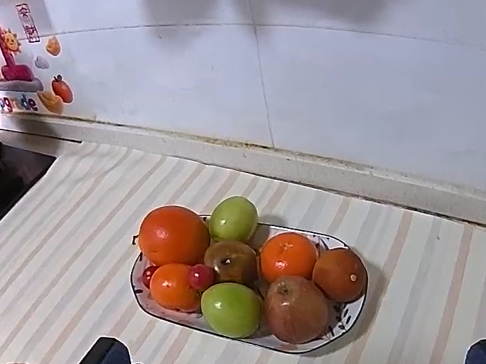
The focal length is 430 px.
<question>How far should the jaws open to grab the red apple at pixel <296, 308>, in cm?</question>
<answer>That'd be about 6.2cm.</answer>
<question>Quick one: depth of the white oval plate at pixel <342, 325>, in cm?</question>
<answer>Roughly 42.3cm from the viewpoint.</answer>
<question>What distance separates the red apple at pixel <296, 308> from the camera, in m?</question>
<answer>Looks like 0.391m.</answer>
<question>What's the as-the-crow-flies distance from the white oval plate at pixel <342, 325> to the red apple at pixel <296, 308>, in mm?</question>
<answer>Roughly 61mm in a straight line.</answer>
